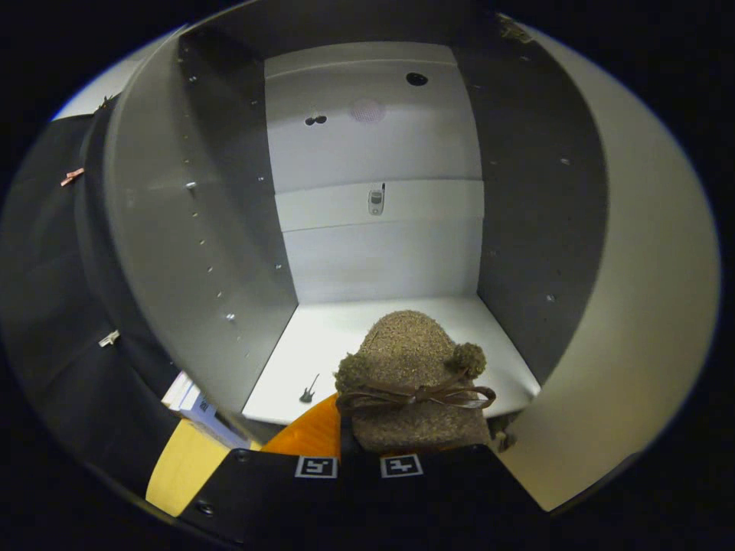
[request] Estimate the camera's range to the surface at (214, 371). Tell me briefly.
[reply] Approximately 18.9 centimeters.
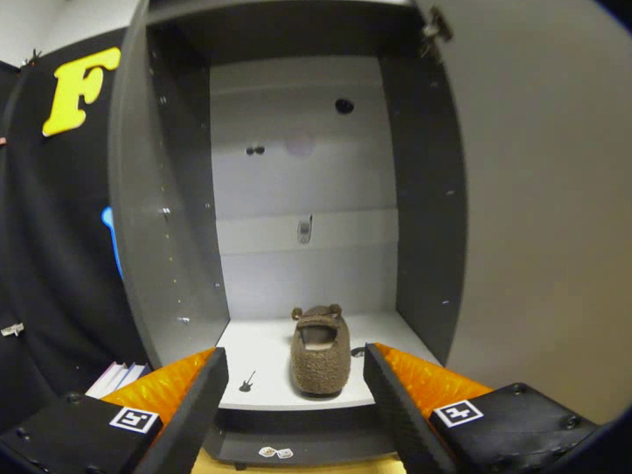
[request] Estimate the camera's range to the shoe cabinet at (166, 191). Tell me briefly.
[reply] Approximately 30.0 centimeters.
